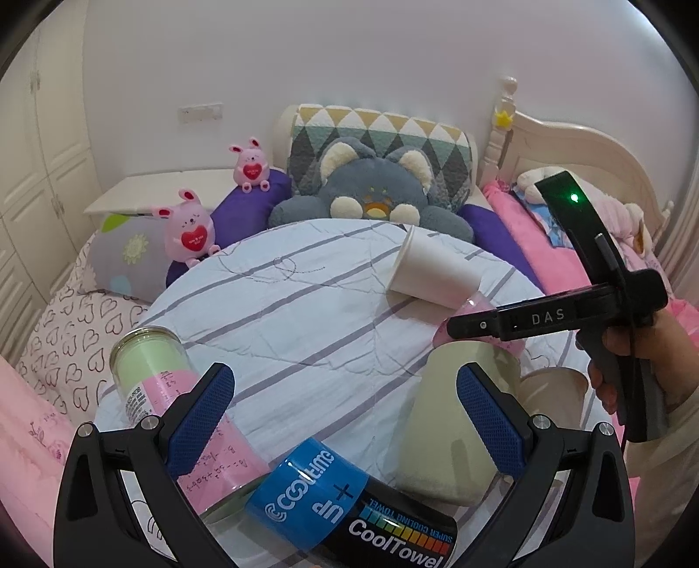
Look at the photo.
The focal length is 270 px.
Question: From this vantage point, how far off is the surface at (365,512) in centimetres?
Answer: 9.5 centimeters

Question: Check: the surface at (129,173) nearer than 200 centimeters to camera? (yes/no)
Answer: yes

Question: Which sits further from the lens, the blue CoolTowel can at (350,511) or the surface at (501,466)?
Answer: the blue CoolTowel can at (350,511)

Question: checking depth order, the surface at (307,149) or the surface at (347,431) nearer the camera?
Answer: the surface at (347,431)

Question: From where this photo was taken, how far away is the surface at (304,205) in centimetres?
Answer: 76.0 centimeters

Question: The surface at (234,492) is how far from the camera in centimetres?
Answer: 9.5 centimeters

